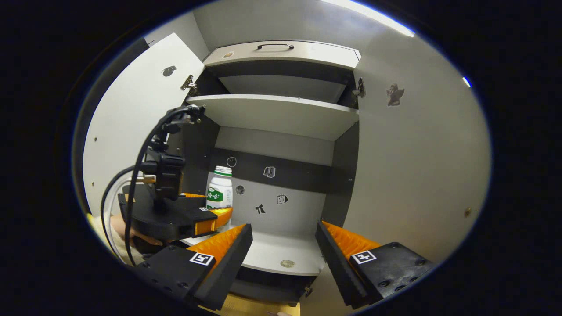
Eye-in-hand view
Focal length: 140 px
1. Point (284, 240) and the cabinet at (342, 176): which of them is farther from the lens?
Point (284, 240)
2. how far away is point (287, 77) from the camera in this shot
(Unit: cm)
About 38.2 centimetres
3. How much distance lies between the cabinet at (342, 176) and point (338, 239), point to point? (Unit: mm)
About 286 millimetres
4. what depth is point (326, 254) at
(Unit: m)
About 0.094 metres
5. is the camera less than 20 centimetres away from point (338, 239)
Yes
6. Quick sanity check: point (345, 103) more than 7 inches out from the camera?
Yes
